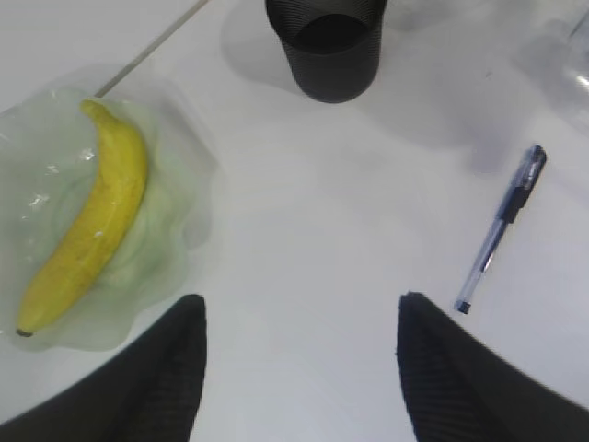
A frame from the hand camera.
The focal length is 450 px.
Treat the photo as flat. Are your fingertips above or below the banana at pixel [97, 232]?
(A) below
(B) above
(A) below
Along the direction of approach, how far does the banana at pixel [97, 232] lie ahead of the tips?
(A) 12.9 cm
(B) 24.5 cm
(B) 24.5 cm
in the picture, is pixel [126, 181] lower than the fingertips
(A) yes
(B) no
(B) no
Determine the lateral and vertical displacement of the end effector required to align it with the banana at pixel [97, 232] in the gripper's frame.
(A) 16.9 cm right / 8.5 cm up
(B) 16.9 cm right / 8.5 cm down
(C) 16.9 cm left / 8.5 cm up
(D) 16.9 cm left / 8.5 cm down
(D) 16.9 cm left / 8.5 cm down
